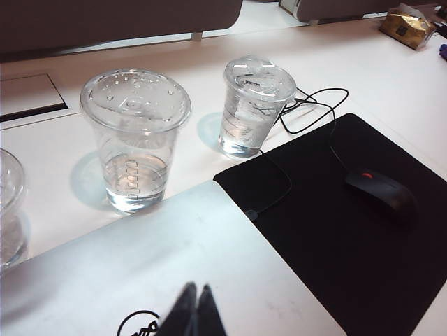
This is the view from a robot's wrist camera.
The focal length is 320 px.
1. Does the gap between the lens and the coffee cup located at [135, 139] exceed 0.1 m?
Yes.
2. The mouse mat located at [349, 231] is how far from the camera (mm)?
423 mm.
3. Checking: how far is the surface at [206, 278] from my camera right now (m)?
0.32 m.
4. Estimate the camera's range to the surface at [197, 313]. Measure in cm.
30 cm.
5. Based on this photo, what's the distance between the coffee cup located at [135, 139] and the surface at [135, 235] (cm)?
11 cm.
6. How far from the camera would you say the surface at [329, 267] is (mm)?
374 mm.
